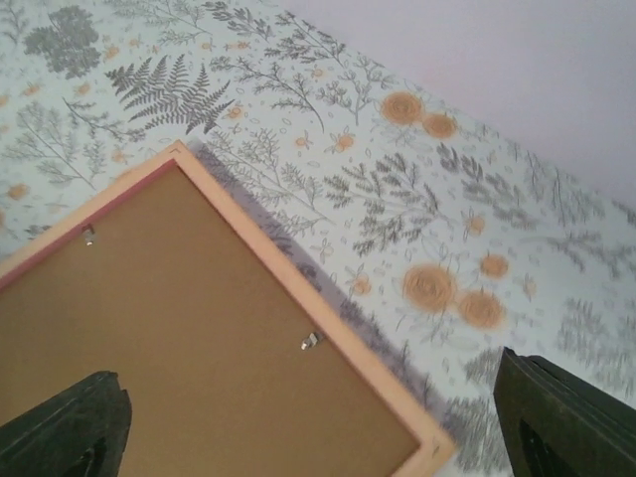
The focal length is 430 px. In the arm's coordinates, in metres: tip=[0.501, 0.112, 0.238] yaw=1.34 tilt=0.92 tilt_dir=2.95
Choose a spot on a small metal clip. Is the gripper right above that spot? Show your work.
Small metal clip: pixel (316, 338)
Where the gripper would land: (334, 439)
Error right in the picture ≈ -0.011 m
Error up in the picture ≈ 0.068 m
Picture right, in the arm's axes = (cos(yaw), sin(yaw)) = (cos(1.34), sin(1.34)) = (0.229, 0.973)
Picture up, in the arm's axes = (-sin(yaw), cos(yaw)) = (-0.973, 0.229)
Move = error right · picture right + error up · picture up = -0.011 · (0.229, 0.973) + 0.068 · (-0.973, 0.229) = (-0.069, 0.005) m
New position = tip + move = (0.501, 0.112) + (-0.069, 0.005) = (0.432, 0.117) m
Distance to move = √((-0.069)² + 0.005²) = 0.069 m
Lined up (within 0.02 m)? 0.069 ≥ 0.02, so no
